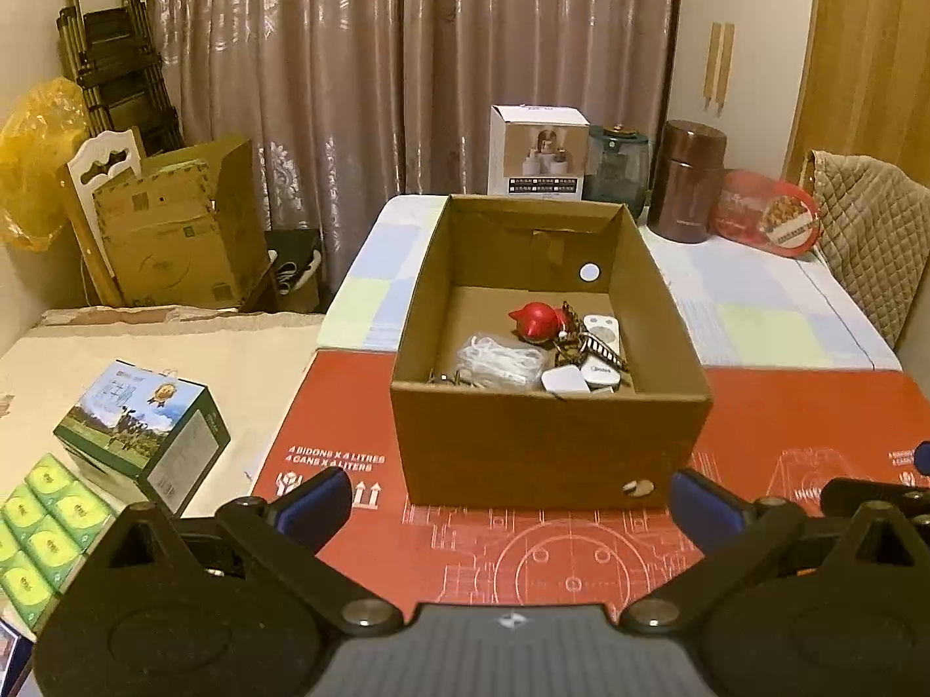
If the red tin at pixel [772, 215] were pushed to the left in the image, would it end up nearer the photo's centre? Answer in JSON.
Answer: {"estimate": "yes"}
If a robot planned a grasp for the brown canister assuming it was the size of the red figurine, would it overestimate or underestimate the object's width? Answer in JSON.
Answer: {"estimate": "underestimate"}
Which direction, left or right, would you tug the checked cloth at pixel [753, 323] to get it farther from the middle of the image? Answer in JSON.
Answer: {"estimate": "right"}
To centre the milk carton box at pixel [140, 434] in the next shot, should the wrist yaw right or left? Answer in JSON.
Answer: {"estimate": "left"}
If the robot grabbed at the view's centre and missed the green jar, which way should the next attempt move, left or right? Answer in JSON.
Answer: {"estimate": "right"}
